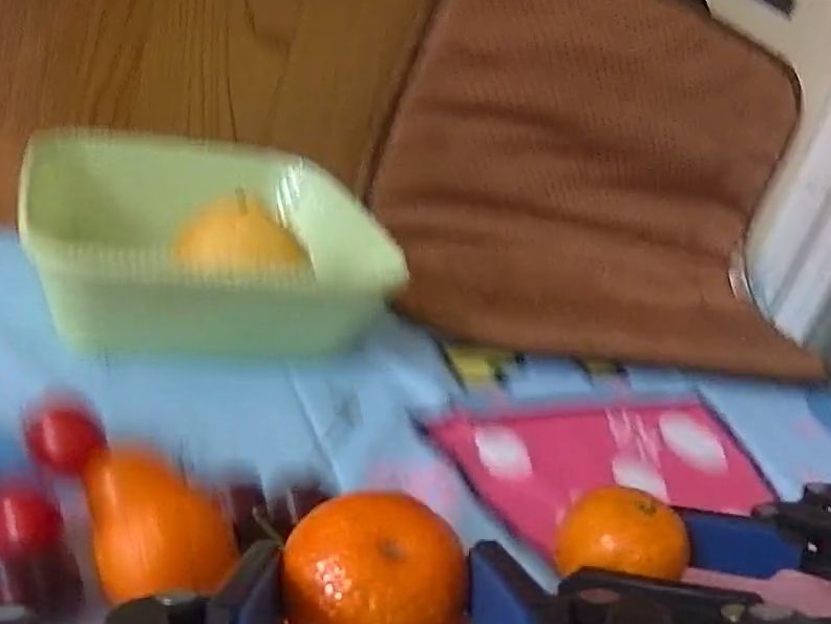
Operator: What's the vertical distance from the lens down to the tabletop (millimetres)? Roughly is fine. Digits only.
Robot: 188
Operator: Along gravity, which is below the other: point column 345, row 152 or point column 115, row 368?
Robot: point column 115, row 368
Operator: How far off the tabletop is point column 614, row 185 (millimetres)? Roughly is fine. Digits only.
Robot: 64
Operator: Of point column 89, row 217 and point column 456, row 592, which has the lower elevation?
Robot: point column 89, row 217
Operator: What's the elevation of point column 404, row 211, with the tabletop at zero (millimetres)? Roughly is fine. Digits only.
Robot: 17
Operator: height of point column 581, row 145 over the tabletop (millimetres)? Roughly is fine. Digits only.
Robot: 88
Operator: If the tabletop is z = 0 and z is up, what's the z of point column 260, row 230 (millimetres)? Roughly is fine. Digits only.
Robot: 55
